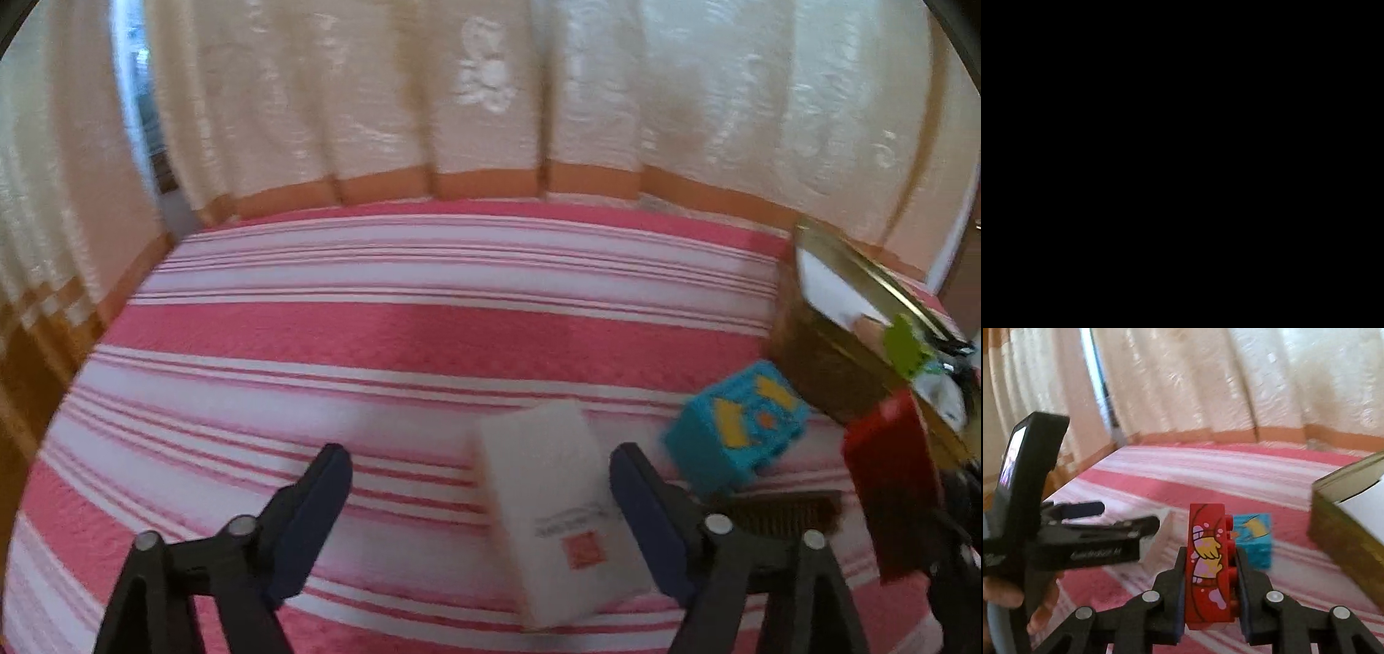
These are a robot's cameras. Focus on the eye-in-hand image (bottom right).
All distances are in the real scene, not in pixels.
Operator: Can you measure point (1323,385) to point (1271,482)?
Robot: ~183 mm
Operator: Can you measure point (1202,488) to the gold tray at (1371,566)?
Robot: ~236 mm
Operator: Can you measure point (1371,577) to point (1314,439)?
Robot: ~297 mm
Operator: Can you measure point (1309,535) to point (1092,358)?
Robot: ~638 mm
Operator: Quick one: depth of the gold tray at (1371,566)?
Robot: ~106 mm
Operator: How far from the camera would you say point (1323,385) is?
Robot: ~268 mm
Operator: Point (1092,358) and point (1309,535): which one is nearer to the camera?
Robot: point (1309,535)
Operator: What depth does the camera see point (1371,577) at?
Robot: ~107 mm
